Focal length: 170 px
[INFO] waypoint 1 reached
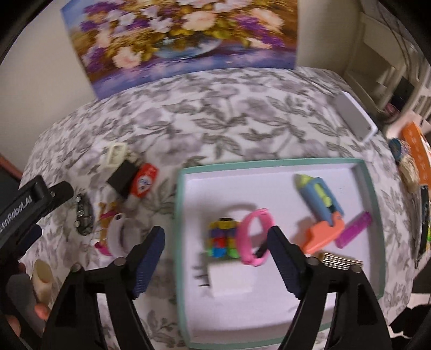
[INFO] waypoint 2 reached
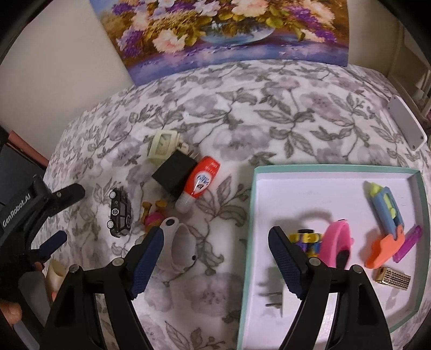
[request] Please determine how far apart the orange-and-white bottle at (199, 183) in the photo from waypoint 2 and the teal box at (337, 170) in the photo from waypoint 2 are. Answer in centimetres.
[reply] 16.2 centimeters
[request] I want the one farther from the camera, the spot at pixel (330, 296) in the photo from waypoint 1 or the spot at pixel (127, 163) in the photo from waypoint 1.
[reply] the spot at pixel (127, 163) in the photo from waypoint 1
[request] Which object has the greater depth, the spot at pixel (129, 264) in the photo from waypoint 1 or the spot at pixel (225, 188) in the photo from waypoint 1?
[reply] the spot at pixel (225, 188) in the photo from waypoint 1
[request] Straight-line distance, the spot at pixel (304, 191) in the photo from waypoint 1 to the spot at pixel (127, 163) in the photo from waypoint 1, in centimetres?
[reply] 25.6 centimeters
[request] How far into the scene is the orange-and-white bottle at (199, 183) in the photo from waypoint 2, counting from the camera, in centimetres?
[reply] 19.0 centimeters
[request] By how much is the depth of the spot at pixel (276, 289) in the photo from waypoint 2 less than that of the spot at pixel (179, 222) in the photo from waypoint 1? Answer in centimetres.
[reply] 4.6 centimeters
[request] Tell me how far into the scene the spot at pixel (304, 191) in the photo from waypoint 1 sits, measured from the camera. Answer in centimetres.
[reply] 19.6 centimeters
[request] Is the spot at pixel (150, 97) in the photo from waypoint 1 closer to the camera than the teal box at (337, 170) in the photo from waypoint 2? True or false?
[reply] false
